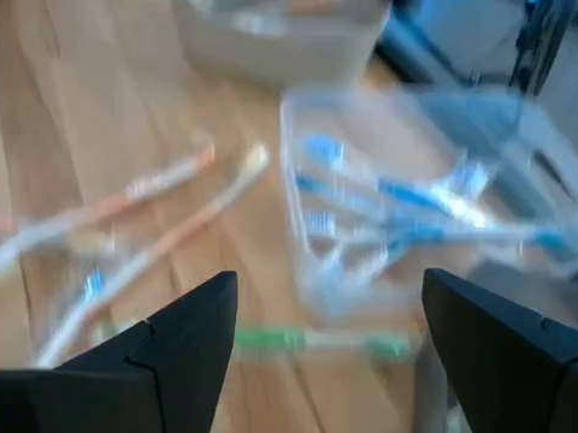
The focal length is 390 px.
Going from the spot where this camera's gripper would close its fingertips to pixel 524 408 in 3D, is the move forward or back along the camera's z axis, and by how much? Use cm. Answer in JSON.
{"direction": "back", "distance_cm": 4.3}

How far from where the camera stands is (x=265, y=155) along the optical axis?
1.076ft

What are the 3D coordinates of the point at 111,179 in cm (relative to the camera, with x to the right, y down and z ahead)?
(-13.3, -2.8, 29.6)

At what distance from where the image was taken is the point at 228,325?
94mm

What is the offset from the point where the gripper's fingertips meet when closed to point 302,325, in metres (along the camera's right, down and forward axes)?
(-0.005, 0.052, 0.144)

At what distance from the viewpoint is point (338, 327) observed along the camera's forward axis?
0.255 metres

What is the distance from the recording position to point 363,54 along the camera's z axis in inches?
13.14

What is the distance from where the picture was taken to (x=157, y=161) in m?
0.312

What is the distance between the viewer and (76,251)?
261mm

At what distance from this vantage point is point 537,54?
147.8cm

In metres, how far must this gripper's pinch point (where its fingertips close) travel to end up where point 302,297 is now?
0.158

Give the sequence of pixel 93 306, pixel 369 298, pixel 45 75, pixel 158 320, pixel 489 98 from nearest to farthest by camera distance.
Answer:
pixel 158 320 → pixel 93 306 → pixel 369 298 → pixel 489 98 → pixel 45 75

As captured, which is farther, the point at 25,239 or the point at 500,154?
the point at 500,154

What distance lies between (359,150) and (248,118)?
0.338ft

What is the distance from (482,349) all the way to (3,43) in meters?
0.456

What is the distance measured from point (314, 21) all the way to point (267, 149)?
0.411 feet

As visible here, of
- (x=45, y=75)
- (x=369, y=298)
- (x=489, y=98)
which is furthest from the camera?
(x=45, y=75)

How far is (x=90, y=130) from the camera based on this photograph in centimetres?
32.1

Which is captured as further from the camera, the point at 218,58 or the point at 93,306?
the point at 218,58

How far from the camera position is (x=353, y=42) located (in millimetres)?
322

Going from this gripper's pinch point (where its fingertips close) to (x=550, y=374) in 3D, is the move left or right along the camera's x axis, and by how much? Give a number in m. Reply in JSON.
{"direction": "right", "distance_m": 0.027}

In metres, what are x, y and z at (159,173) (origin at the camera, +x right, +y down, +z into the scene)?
(-0.100, -0.033, 0.305)

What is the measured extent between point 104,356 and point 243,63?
1.129ft

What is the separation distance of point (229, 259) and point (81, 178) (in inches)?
5.05

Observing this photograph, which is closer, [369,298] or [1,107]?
[369,298]

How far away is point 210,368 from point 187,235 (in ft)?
0.671

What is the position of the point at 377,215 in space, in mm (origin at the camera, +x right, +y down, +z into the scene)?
(64, 0, 282)
